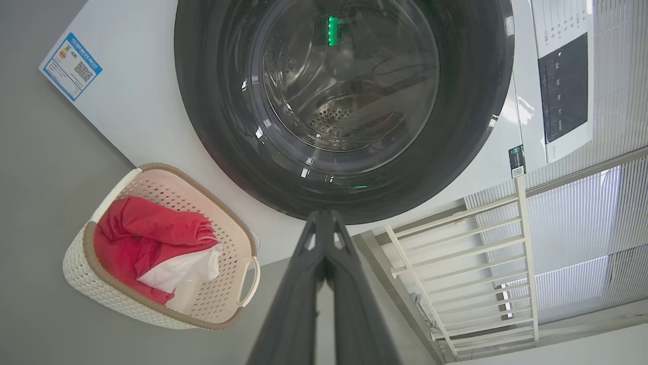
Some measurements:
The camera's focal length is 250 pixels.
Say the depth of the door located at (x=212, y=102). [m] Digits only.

0.382

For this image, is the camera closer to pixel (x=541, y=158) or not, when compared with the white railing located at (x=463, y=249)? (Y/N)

Y.

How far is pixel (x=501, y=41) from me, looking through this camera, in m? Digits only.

0.302

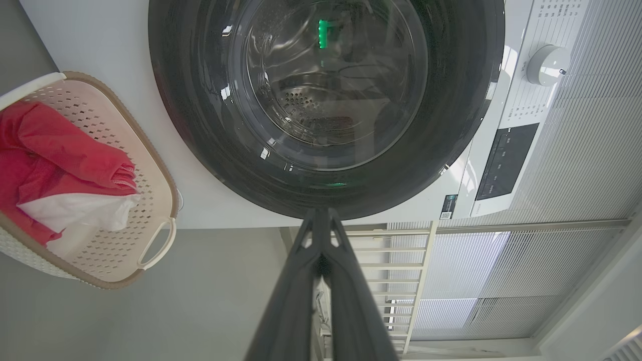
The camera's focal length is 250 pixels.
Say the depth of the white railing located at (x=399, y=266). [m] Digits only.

1.435

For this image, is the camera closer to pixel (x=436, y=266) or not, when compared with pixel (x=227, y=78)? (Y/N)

N.

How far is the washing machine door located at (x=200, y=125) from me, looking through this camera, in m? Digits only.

0.370

